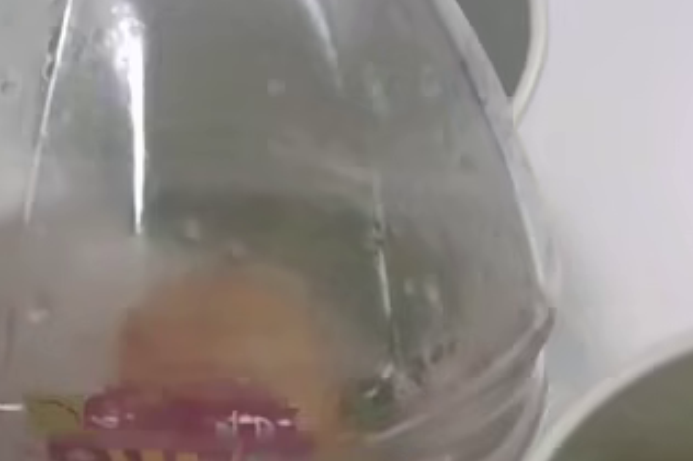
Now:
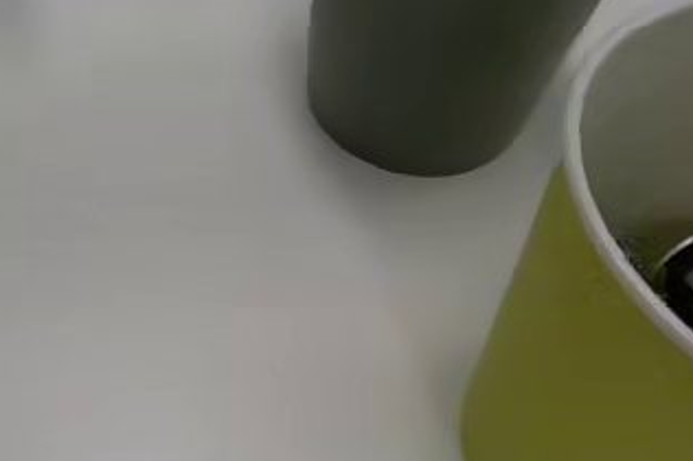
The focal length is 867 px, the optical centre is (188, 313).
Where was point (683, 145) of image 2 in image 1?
[639, 450]
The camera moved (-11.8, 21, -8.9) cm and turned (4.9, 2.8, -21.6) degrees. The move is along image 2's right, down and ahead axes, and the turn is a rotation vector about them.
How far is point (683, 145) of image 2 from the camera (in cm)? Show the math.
Same point in image 1: (639, 450)
Lens distortion: too large to triangulate
Depth: about 40.3 cm
